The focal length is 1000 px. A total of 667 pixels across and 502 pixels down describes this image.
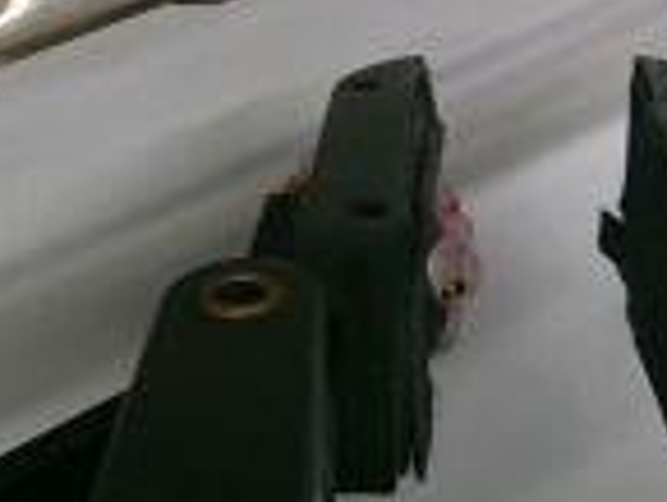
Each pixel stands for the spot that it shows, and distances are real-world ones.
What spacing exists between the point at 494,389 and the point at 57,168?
0.187ft

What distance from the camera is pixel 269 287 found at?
7.3 cm

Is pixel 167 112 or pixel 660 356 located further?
pixel 167 112

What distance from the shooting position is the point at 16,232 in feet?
0.386

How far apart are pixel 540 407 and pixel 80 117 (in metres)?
0.064

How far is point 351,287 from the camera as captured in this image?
0.075 metres

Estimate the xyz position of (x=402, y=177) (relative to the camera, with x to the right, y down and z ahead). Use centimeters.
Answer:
(0.6, -0.6, 8.1)

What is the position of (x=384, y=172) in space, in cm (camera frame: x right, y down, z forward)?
(0.4, -0.6, 8.1)

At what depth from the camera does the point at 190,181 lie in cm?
12.1

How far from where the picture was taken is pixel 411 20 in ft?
0.420

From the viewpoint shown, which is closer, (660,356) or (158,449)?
(158,449)

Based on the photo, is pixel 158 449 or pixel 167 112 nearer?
pixel 158 449

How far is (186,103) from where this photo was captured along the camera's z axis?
123 millimetres

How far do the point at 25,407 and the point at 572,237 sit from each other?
0.216ft

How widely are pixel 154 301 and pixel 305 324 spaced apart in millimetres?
51

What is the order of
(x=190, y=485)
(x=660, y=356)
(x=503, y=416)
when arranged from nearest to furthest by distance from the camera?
(x=190, y=485) → (x=660, y=356) → (x=503, y=416)

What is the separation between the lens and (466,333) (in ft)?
0.394

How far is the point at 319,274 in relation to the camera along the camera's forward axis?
0.075 metres

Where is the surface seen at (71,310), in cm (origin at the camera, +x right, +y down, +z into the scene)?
(-2.9, 0.6, 11.7)

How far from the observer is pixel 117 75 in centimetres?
12.3

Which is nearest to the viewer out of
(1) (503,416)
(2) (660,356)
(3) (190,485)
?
(3) (190,485)
